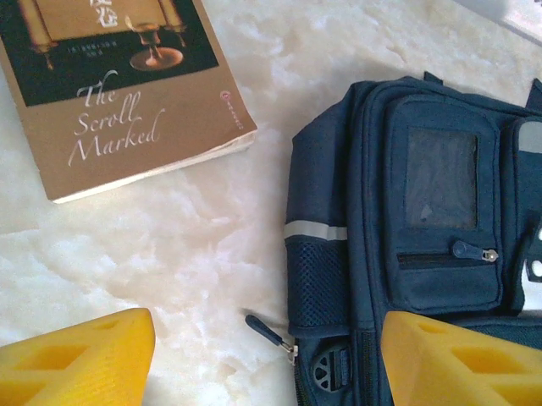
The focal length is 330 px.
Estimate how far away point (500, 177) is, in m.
0.30
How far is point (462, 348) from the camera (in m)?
0.07
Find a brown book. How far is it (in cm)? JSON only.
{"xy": [111, 85], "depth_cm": 23.0}
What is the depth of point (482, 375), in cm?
6.0
